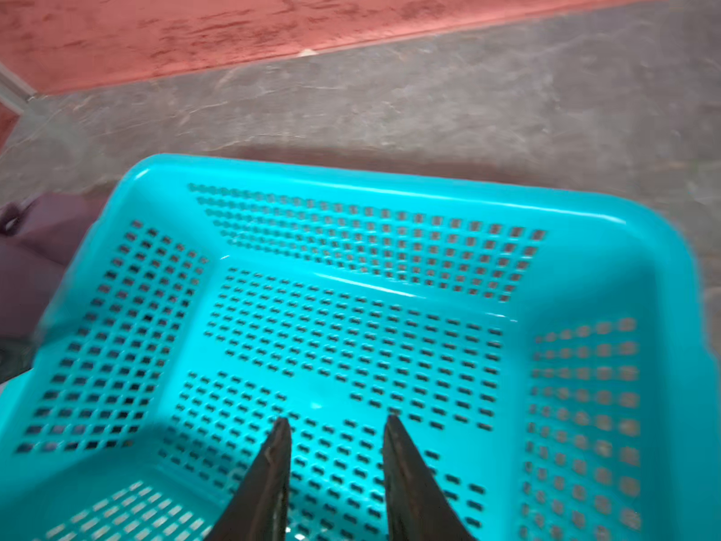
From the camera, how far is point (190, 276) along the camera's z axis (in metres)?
0.282

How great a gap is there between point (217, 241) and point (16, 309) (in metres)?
0.159

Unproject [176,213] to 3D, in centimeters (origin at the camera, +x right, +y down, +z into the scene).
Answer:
(-16.6, -4.8, 25.7)

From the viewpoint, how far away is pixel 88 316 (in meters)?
0.207

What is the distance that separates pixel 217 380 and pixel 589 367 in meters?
0.271

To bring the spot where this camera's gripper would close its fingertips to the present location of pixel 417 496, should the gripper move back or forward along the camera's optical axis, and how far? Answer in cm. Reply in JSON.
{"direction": "back", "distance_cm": 2.8}

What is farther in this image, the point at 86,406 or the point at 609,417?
the point at 86,406

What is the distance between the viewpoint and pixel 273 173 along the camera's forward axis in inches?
7.93

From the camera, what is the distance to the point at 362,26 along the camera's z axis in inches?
15.35

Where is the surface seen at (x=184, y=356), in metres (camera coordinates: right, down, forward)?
(-0.171, 0.077, 0.278)

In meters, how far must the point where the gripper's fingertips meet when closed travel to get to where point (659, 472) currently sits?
0.129

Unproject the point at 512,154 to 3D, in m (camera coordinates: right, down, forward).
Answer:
(0.139, -0.101, 0.297)

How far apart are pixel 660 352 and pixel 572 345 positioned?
56mm

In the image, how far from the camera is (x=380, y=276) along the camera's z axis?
0.854ft

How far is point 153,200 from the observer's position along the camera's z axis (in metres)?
0.238

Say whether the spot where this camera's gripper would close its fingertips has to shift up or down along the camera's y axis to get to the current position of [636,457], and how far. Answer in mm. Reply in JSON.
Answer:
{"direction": "down", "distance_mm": 24}

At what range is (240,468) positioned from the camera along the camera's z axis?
23.9 cm

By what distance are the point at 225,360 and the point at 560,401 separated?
25.6 centimetres

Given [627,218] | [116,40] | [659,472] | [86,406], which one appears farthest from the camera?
[116,40]

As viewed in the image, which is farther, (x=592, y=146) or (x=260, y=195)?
(x=592, y=146)

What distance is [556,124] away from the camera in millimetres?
299

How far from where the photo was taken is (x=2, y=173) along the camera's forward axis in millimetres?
445

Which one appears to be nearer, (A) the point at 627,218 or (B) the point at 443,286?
(A) the point at 627,218

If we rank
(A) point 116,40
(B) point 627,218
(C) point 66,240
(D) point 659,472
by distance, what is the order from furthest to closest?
(A) point 116,40 → (C) point 66,240 → (B) point 627,218 → (D) point 659,472

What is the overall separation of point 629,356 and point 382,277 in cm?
15.5

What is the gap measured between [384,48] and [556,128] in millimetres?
217

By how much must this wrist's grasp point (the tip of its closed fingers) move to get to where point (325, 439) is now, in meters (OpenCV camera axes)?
(-0.020, 0.076, 0.146)
